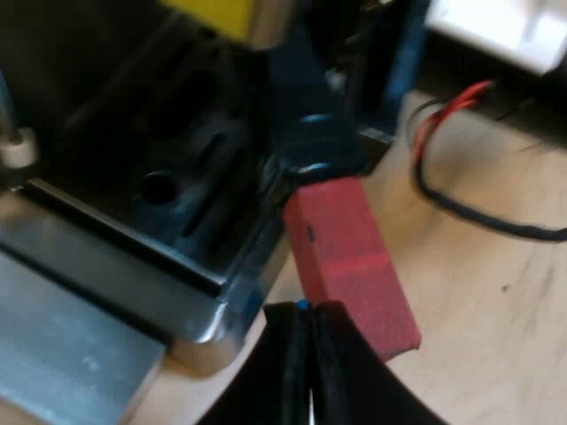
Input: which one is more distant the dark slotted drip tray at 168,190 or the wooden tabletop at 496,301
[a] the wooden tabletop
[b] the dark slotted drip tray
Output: a
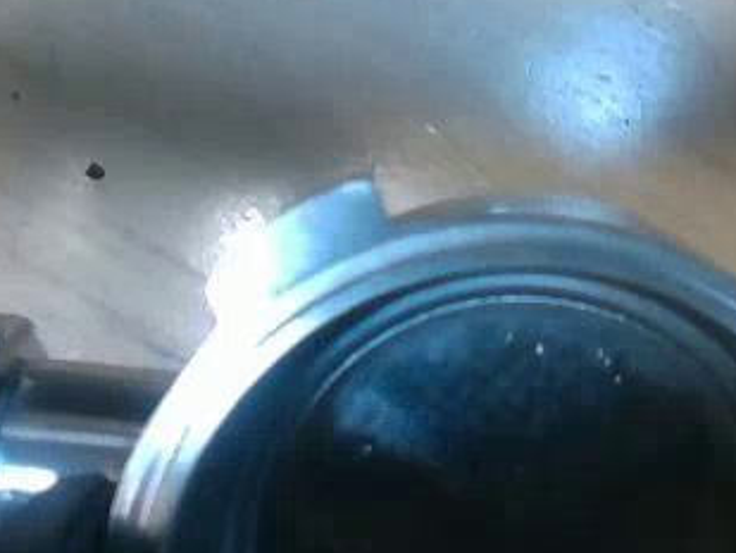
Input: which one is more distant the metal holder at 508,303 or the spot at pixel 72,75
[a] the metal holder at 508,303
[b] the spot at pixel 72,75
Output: b
